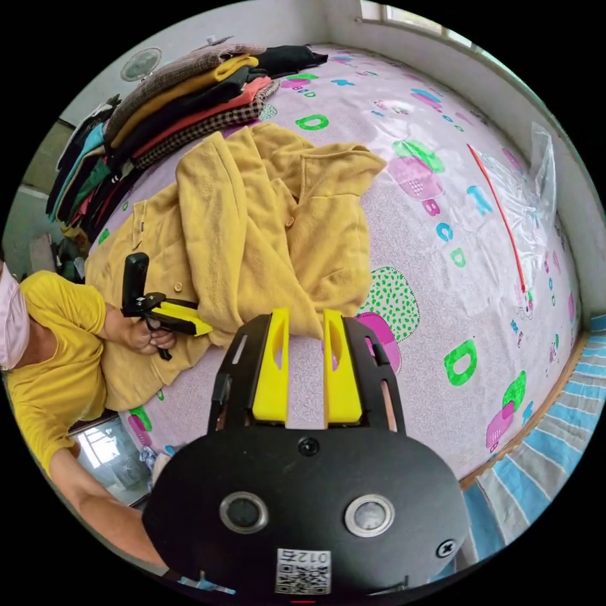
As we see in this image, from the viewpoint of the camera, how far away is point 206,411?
420mm

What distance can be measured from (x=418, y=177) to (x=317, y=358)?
1.923 feet

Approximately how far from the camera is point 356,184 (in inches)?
12.83

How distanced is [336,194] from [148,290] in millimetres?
603

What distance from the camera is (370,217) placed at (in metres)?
0.383

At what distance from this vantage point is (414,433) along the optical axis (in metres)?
0.331

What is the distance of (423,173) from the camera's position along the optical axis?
368 mm

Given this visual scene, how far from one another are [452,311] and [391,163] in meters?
0.450

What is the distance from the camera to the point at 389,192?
38.0 centimetres

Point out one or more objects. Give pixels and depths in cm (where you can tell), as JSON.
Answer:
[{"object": "yellow long sleeve", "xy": [265, 214], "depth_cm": 36.1}, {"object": "pink cartoon mat", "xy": [435, 297], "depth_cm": 35.2}, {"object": "clear plastic bag", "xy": [524, 189]}]

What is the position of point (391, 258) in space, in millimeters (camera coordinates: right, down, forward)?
(204, -113, 373)

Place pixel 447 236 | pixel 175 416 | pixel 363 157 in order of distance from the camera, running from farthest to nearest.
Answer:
pixel 175 416 > pixel 447 236 > pixel 363 157

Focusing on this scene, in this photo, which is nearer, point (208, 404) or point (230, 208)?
point (230, 208)

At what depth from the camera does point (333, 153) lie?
323 millimetres

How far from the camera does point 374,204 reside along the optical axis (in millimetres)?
384

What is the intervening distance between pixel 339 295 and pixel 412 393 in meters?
0.302

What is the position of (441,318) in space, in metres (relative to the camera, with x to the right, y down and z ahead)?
(0.330, 0.027, 0.347)

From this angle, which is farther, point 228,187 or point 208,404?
point 208,404
